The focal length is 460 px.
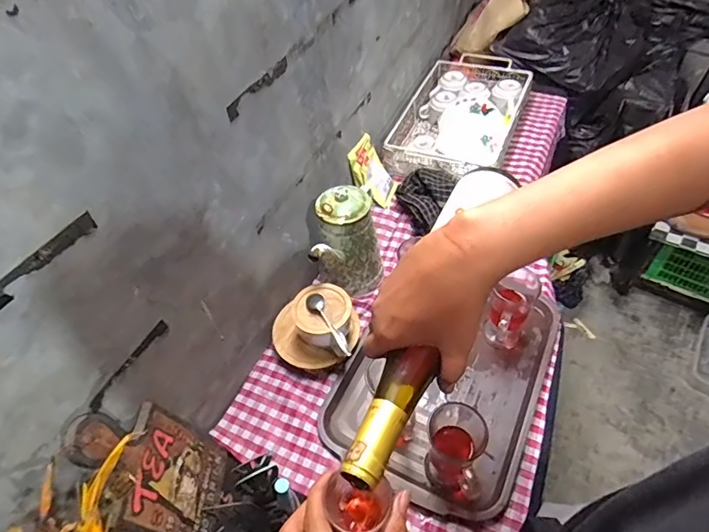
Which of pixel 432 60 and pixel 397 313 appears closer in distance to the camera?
pixel 397 313

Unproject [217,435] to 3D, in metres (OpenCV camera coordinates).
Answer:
(-0.223, 0.278, 0.744)

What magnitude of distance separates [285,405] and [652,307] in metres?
1.57

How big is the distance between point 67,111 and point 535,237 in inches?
15.43

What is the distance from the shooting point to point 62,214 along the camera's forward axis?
0.41 metres

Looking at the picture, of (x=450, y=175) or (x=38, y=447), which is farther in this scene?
(x=450, y=175)

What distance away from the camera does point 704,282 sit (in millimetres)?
1547

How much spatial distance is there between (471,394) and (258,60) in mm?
603

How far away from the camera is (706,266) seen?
1.49 metres

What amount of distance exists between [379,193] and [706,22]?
4.580ft

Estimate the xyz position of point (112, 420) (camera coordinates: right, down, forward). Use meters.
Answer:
(-0.287, 0.183, 0.541)

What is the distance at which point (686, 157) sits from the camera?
303 mm

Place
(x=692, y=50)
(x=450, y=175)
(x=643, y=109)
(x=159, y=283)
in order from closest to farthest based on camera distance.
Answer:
(x=159, y=283)
(x=450, y=175)
(x=643, y=109)
(x=692, y=50)

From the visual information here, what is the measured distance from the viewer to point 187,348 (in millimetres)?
643

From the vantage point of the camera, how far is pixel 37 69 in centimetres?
35.9

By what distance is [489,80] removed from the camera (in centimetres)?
123.3

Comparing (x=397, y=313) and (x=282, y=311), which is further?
(x=282, y=311)

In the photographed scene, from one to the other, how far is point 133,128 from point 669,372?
1.78 meters

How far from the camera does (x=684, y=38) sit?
155.2cm

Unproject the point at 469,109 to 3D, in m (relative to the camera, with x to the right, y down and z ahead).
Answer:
(0.268, -0.366, 1.063)

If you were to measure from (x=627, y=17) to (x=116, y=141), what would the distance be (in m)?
1.52

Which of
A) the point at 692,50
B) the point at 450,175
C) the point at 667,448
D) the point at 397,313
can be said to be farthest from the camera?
the point at 692,50

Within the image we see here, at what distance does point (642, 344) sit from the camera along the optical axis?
1626mm
